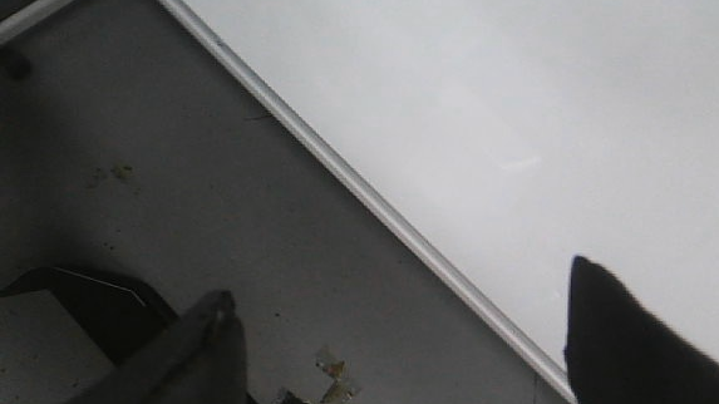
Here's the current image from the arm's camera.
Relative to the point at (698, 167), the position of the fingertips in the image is lower.
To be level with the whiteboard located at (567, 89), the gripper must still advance 10.2 inches.
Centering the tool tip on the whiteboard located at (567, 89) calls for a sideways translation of 3.8 inches right.
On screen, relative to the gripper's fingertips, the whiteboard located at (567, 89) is higher.
